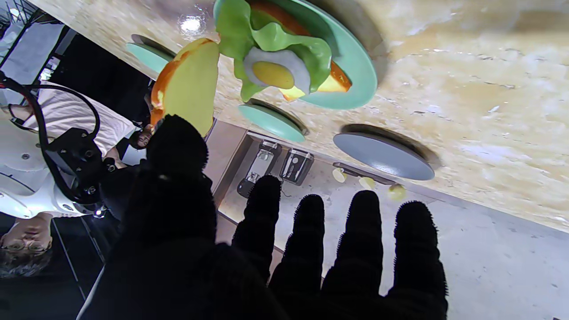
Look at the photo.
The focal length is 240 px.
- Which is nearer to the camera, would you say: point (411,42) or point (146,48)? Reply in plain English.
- Looks like point (411,42).
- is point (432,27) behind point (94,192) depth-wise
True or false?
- false
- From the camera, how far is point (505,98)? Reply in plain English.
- I'd estimate 19.4 cm.
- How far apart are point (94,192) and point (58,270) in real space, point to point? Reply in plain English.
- Just about 371.9 cm.
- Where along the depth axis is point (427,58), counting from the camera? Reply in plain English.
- The camera is 19.3 cm from point (427,58).
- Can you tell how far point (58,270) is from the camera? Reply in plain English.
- Depth: 282.3 cm.
